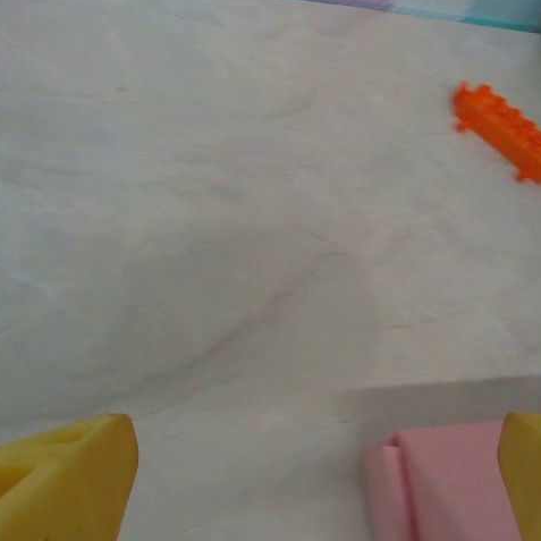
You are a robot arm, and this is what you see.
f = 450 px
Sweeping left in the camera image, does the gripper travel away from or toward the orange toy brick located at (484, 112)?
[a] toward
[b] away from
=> b
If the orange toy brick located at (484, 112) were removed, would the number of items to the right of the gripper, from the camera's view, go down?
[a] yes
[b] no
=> a
